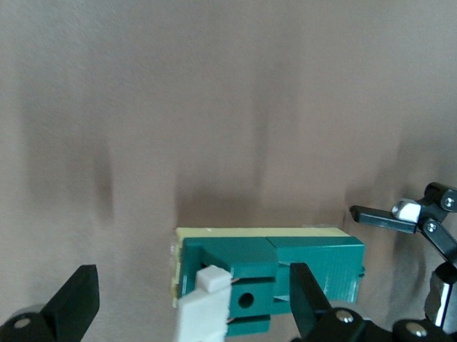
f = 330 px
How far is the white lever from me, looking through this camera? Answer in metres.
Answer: ~0.151 meters
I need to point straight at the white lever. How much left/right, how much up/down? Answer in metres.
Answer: 0.004 meters to the right, then 0.021 meters down
